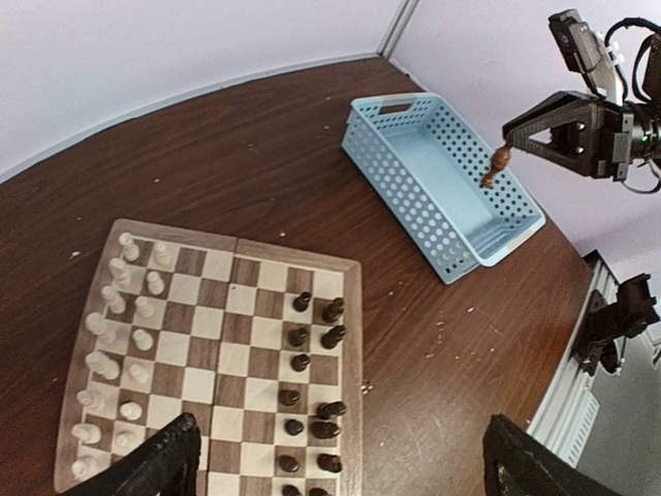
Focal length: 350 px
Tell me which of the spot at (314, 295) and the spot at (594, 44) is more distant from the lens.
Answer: Looks like the spot at (314, 295).
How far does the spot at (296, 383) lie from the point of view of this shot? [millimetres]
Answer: 315 mm or so.
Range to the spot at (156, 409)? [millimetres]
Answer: Maybe 259 mm.
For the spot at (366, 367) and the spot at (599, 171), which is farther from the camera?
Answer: Looks like the spot at (366, 367).
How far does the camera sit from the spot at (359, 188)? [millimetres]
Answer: That's 496 mm.
